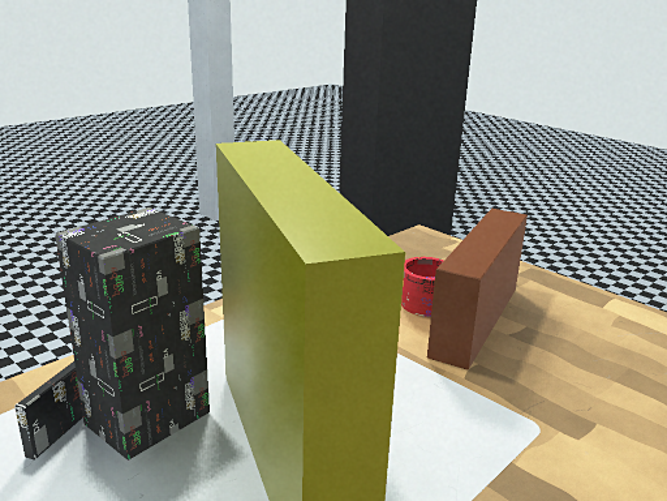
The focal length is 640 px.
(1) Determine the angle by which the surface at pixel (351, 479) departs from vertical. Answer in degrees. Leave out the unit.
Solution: 0
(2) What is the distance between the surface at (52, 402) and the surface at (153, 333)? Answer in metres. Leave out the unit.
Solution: 0.081
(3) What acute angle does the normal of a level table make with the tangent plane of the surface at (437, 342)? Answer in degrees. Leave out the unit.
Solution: 0
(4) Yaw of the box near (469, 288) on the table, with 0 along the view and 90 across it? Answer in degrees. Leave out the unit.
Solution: 27
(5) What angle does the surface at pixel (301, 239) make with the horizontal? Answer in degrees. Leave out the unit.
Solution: 0
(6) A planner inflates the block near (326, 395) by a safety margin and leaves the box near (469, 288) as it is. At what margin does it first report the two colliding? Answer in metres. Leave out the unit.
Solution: 0.111
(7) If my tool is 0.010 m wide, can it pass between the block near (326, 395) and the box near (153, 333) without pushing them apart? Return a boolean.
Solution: true
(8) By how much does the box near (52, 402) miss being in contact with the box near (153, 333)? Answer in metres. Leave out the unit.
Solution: 0.005
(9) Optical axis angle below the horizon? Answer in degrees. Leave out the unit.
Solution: 24
